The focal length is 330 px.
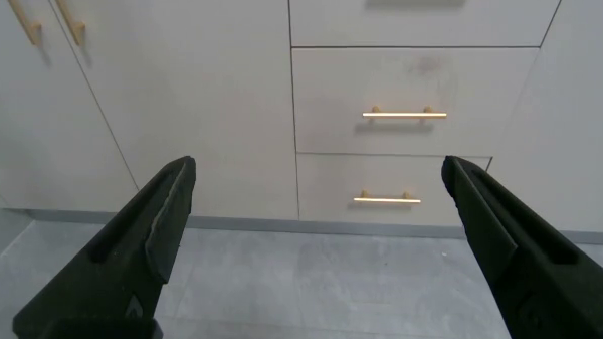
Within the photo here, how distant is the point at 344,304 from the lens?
0.719m

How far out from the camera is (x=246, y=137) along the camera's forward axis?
70.6cm

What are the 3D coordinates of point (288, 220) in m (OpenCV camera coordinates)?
(-0.033, 0.139, 0.892)

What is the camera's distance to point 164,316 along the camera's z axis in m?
0.725

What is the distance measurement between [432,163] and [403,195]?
0.111m

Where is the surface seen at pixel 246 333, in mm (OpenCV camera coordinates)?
(-113, 341, 679)

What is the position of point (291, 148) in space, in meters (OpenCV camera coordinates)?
(-0.020, -0.046, 0.720)

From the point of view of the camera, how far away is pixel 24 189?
0.859 metres

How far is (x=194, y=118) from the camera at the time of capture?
68.1cm

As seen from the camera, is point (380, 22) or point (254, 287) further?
point (254, 287)

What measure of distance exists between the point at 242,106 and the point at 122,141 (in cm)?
30.1

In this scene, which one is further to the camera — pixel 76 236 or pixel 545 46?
pixel 76 236

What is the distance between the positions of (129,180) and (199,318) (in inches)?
14.86

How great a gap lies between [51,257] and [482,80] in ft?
3.530

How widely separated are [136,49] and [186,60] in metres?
0.090

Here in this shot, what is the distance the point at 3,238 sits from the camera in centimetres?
87.3

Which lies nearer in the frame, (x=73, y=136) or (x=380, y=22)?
(x=380, y=22)

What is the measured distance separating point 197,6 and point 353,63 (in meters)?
0.277

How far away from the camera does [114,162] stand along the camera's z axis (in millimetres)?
777

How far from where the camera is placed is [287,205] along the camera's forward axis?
2.777ft

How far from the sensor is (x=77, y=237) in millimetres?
880
